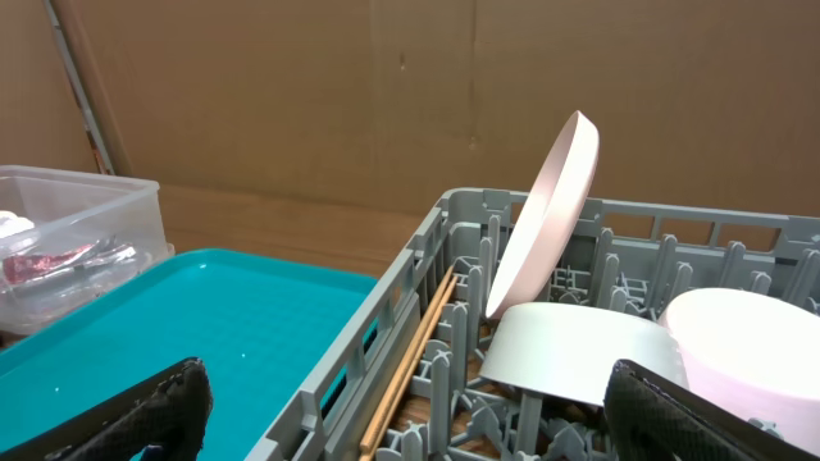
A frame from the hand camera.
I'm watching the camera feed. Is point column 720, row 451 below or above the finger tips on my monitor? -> below
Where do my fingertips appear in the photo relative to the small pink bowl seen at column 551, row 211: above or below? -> below
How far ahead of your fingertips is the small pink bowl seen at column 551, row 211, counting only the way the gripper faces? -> 16.9cm
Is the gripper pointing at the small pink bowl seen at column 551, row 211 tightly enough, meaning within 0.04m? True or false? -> false
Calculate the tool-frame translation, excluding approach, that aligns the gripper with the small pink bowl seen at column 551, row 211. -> 9.0cm right, 2.7cm down
